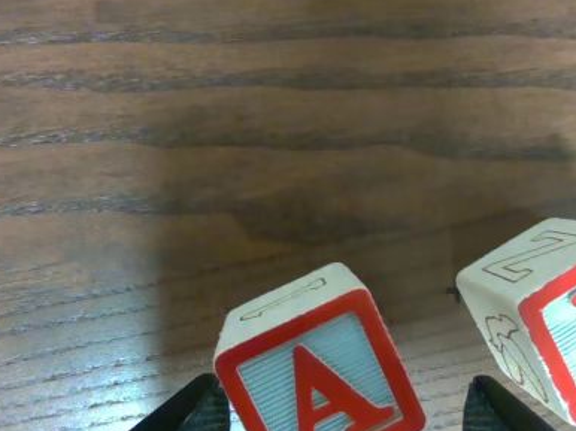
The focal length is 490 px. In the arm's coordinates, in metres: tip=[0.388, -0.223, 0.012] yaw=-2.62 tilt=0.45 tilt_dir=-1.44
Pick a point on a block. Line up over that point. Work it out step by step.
Block: pixel (311, 370)
Where the gripper would land: (338, 400)
Offset right in the image ≈ -0.006 m
Offset up in the image ≈ 0.009 m
Image right, in the arm's axes = (cos(yaw), sin(yaw)) = (cos(-2.62), sin(-2.62)) = (-0.867, -0.498)
Image up, in the arm's axes = (-sin(yaw), cos(yaw)) = (0.498, -0.867)
Move = offset right * image right + offset up * image up = -0.006 * (-0.867, -0.498) + 0.009 * (0.498, -0.867) = (0.010, -0.005) m
Target = tip + move = (0.388, -0.223) + (0.010, -0.005) = (0.398, -0.228) m
Length of the move = sqrt(0.010^2 + (-0.005)^2) = 0.011 m
Lined up already (within 0.02 m)? 0.011 < 0.02, so yes
